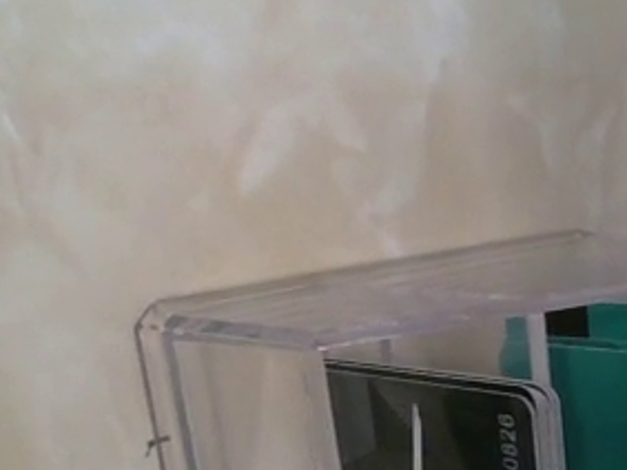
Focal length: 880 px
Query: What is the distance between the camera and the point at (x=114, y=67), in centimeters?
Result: 15.6 centimeters
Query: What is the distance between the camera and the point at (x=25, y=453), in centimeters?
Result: 15.3 centimeters
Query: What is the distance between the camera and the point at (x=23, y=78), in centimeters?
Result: 15.2 centimeters
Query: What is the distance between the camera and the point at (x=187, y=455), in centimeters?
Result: 16.1 centimeters
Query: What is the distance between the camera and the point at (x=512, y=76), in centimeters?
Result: 17.9 centimeters
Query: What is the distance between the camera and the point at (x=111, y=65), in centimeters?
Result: 15.6 centimeters
